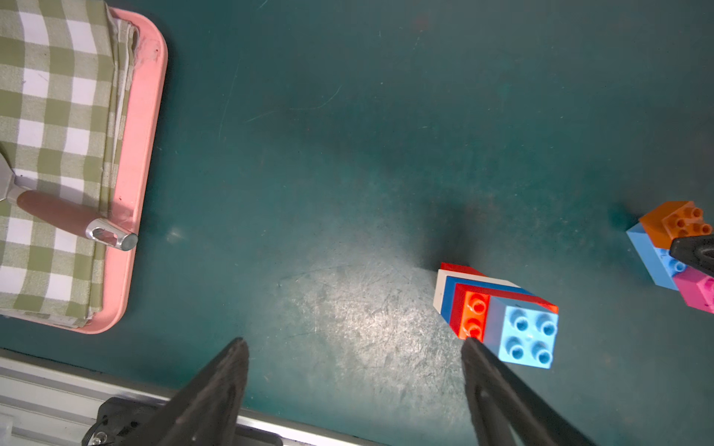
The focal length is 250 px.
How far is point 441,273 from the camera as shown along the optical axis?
22.0 cm

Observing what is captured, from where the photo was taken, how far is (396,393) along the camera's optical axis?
26.8cm

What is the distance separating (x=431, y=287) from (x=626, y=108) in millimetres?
260

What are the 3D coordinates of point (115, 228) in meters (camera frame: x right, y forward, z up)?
(-0.226, 0.236, -0.010)

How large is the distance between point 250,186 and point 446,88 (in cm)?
22.3

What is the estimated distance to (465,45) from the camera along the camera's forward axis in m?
0.253

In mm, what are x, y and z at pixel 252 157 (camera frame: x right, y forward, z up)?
(-106, 261, 59)

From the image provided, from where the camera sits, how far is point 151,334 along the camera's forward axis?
270mm

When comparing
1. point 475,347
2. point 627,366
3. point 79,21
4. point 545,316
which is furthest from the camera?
point 627,366

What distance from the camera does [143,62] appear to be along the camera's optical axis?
0.251 m

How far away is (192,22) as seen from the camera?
0.257m

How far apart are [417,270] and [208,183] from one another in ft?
0.776

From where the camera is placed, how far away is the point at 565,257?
25.9 cm

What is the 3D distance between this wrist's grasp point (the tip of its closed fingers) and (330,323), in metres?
0.181

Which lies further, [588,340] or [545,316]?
[588,340]

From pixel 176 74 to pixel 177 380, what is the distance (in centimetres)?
30.6

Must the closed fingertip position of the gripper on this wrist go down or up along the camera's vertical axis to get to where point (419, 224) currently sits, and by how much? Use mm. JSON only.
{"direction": "up", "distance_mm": 44}

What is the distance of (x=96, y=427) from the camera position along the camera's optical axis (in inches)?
9.92

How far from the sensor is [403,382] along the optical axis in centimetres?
26.7

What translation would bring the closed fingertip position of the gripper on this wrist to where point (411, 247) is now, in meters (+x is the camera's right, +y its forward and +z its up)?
(0.060, 0.166, 0.021)

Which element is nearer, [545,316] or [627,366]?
[545,316]

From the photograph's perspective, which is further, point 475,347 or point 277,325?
point 277,325

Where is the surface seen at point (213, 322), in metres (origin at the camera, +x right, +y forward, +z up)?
(-0.152, 0.268, -0.106)

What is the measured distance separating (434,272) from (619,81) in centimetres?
26.0

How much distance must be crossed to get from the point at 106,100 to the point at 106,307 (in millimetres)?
198

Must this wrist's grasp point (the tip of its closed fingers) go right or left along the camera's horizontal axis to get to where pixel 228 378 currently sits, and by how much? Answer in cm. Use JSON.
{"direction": "left", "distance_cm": 4.1}

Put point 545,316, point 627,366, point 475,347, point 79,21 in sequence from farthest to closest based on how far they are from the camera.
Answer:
point 627,366 → point 79,21 → point 545,316 → point 475,347
